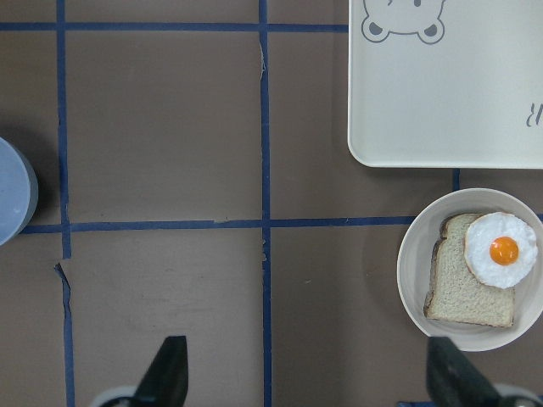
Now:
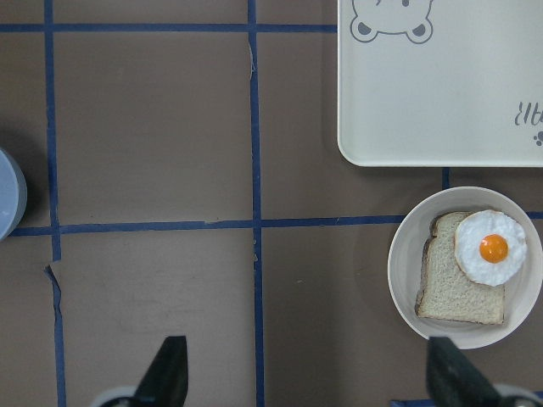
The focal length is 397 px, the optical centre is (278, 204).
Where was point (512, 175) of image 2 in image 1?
[523, 176]
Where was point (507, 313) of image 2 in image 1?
[517, 316]
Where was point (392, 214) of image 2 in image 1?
[402, 215]
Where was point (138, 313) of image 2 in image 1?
[147, 311]
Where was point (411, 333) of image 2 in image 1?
[419, 335]
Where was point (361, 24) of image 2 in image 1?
[372, 24]
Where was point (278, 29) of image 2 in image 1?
[289, 28]
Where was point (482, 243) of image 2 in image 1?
[492, 245]
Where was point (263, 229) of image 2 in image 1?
[272, 229]
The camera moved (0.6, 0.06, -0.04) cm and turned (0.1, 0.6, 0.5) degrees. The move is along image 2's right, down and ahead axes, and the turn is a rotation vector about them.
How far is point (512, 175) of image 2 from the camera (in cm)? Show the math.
Match in image 1: (523, 176)
Lens distortion: small
With the camera's turn undone = (523, 176) rotated by (-0.1, -0.6, -0.5) degrees = (517, 175)
Parallax in x = 517 - 512 = 5 px, too small to triangulate
Estimated depth ~ 50.8 cm
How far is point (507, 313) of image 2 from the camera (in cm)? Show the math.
Match in image 1: (517, 316)
Lens distortion: small
With the camera's turn undone = (517, 316) rotated by (-0.1, -0.6, -0.5) degrees = (512, 314)
Parallax in x = 512 - 507 = 5 px, too small to triangulate
Estimated depth ~ 48.1 cm
